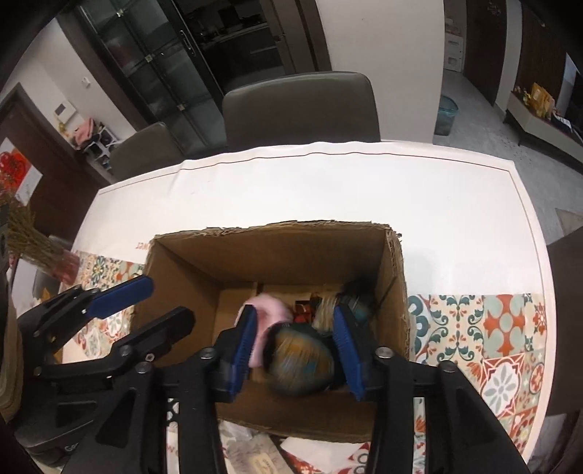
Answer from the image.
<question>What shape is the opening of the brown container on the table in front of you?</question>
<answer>Roughly rectangular</answer>
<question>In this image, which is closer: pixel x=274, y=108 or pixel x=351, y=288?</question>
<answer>Pixel x=351, y=288</answer>
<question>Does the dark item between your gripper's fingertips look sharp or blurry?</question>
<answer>Blurry</answer>
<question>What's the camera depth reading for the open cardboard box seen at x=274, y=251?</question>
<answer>Around 20.5 cm</answer>
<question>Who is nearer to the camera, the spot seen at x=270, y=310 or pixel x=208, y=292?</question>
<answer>The spot seen at x=270, y=310</answer>
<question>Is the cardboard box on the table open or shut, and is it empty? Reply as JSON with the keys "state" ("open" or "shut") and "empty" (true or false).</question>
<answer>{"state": "open", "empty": false}</answer>
